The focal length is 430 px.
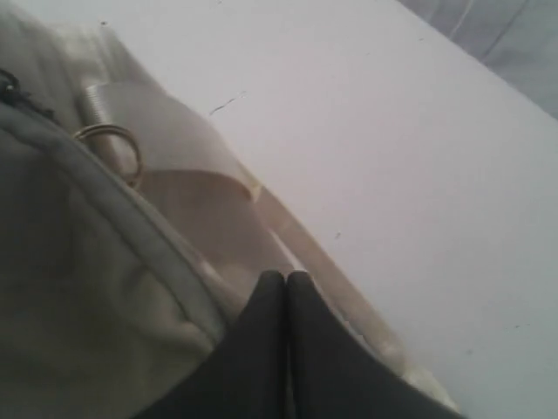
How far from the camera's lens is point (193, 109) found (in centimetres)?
36.1

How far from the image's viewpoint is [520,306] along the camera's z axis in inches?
12.73

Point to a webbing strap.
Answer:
(166, 148)

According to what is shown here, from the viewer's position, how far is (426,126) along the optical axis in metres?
0.398

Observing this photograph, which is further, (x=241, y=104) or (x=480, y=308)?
(x=241, y=104)

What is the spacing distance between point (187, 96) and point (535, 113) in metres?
0.339

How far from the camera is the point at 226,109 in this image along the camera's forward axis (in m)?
0.370

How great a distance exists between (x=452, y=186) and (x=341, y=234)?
114mm

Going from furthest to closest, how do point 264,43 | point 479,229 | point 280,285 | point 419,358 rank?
point 264,43 > point 479,229 > point 419,358 > point 280,285

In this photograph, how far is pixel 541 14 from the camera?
44.7 centimetres

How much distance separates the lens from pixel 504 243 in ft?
1.145

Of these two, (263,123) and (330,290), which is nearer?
(330,290)

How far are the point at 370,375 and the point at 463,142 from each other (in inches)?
14.48

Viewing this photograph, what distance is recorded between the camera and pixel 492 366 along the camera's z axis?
0.978 ft

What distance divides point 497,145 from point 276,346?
0.383m

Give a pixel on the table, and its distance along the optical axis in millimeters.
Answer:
(392, 131), 388 millimeters

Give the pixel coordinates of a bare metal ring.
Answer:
[112,144]

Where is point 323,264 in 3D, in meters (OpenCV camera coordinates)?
(0.033, 0.053, 0.313)

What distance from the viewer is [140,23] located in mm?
404

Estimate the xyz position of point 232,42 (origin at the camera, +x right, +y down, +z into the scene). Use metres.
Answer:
(-0.044, -0.142, 0.410)
